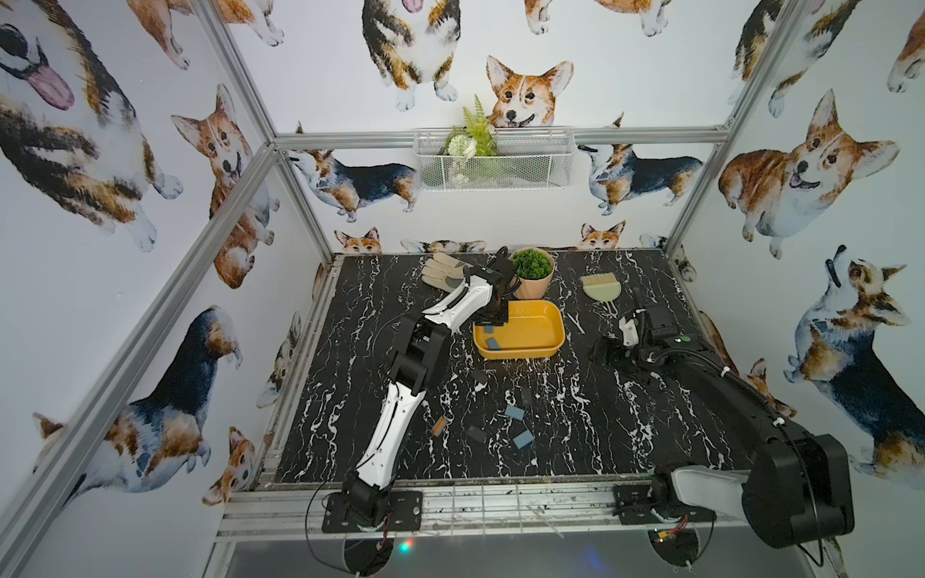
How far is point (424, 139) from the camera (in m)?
0.92
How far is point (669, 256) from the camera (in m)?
1.27
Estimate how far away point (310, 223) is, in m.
1.12
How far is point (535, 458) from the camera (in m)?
0.82
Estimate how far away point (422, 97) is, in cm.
88.3
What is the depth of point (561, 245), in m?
1.28
